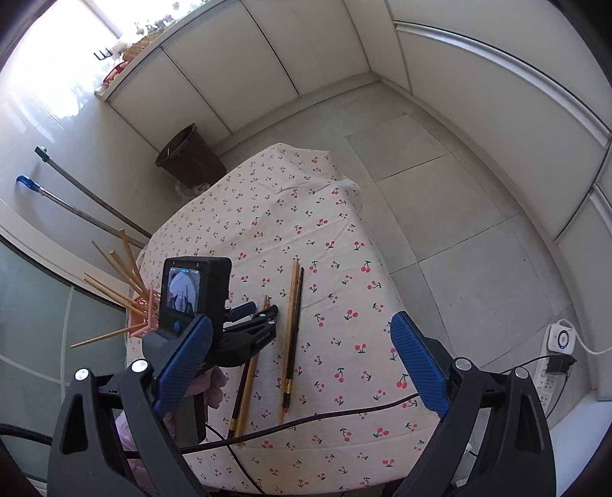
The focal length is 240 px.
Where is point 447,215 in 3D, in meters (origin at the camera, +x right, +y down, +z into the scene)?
(0.389, -0.098, 0.537)

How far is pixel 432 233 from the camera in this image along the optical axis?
21.21 inches

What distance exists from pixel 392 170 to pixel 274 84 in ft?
2.373

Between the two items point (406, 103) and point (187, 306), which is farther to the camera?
point (406, 103)

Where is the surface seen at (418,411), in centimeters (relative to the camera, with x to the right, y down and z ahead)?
(12.7, 17.3, 19.0)

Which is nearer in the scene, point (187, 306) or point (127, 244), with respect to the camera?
point (187, 306)

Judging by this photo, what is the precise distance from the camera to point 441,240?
0.519 metres

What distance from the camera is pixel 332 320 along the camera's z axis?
28.8cm

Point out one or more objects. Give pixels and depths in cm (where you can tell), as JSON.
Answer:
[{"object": "black cable", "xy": [306, 420]}, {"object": "cherry-print tablecloth", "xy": [306, 214], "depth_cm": 38.7}, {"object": "pink holder", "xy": [144, 314]}]

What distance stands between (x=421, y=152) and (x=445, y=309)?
511 mm

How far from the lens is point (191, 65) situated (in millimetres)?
718

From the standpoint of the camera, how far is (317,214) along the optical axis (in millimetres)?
378

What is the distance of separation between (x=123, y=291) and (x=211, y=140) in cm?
90.4

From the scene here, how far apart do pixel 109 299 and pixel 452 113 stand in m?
1.144

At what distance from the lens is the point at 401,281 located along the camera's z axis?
52.4 cm

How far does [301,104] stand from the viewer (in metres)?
1.043

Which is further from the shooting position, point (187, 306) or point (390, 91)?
point (390, 91)

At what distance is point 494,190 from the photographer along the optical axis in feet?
1.623
